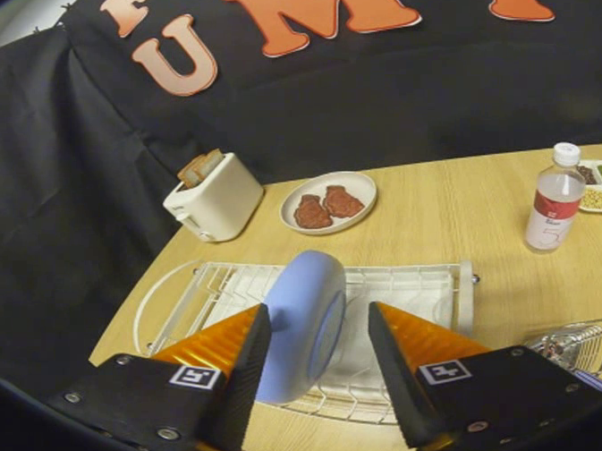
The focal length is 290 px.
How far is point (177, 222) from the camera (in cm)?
99.9
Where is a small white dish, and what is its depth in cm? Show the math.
Location: (356, 181)
Endpoints: (281, 219), (376, 188)
Size in the image = sqrt((376 - 281)**2 + (219 - 188)**2) = 100 px
Actual size ~ 19.5 cm
Distance from the camera = focal length * actual size / size in the image = 290 * 19.5 / 100 = 56.5 cm
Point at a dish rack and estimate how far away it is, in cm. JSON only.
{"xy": [428, 291], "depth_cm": 31.8}
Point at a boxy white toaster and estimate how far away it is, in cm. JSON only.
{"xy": [213, 208], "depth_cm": 54.5}
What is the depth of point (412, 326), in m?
0.111
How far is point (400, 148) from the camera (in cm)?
58.3
